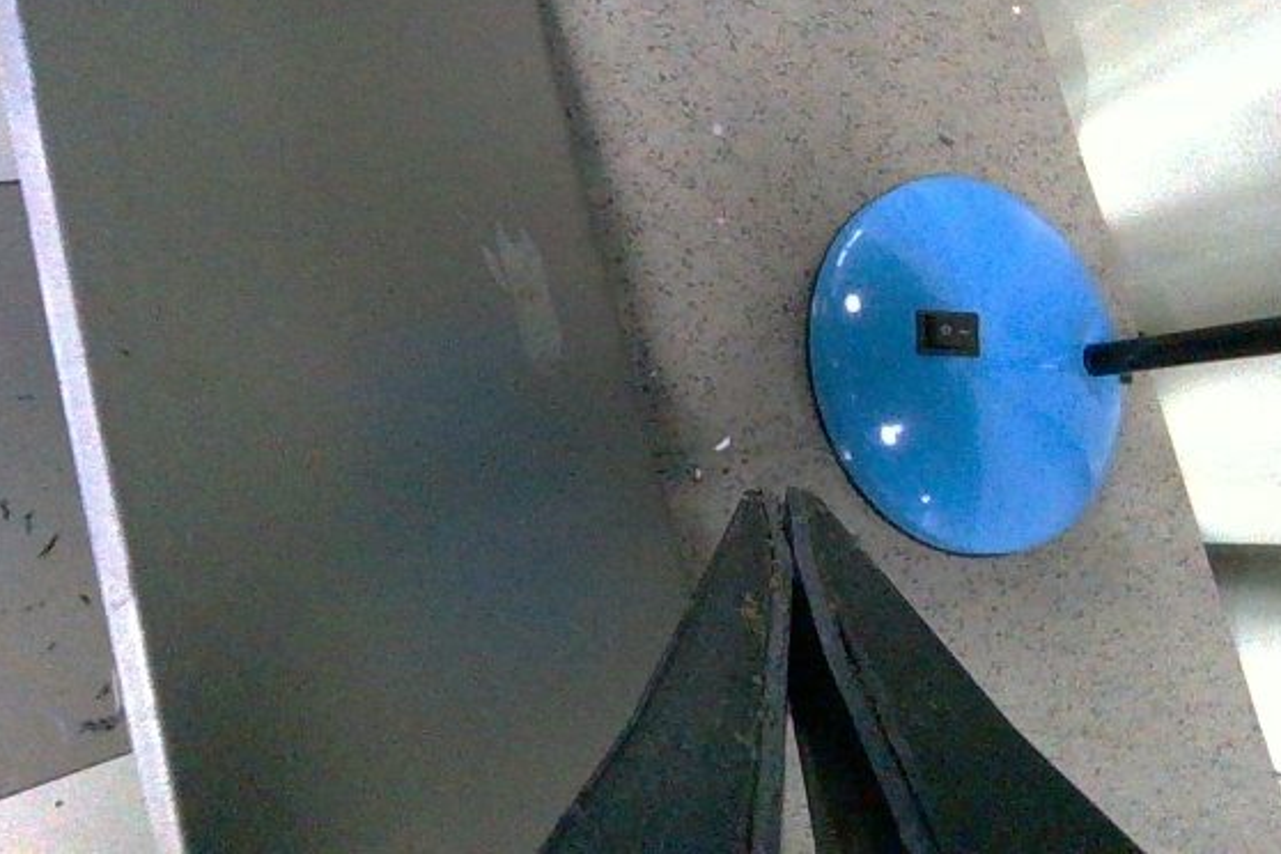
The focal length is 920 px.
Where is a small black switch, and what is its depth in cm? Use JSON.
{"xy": [949, 331], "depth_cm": 29.8}
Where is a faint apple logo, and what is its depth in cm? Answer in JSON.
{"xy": [524, 288], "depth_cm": 20.3}
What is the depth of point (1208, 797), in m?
0.352
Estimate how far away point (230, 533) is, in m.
0.088
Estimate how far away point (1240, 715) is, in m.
0.369
